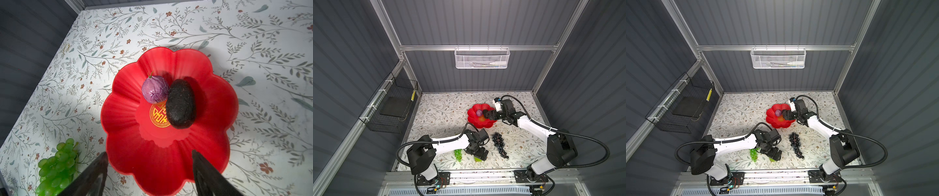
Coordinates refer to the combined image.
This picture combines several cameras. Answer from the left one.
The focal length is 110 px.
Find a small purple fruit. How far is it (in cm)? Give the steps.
Position in the image: (155, 90)
Opposite edges: (155, 76), (155, 103)
Apparent size = 103 - 76 = 27 px
Real size ≈ 5.3 cm
Distance = focal length · real size / apparent size = 110 · 5.3 / 27 = 21.6 cm
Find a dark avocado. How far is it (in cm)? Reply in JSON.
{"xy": [181, 103], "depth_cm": 18.6}
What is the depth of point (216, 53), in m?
0.245
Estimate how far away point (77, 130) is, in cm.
32.4
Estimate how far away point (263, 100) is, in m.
0.192
